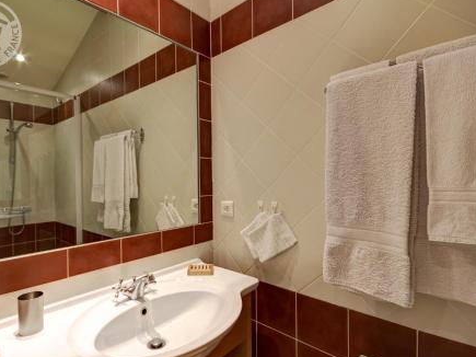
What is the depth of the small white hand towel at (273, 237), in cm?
124.4
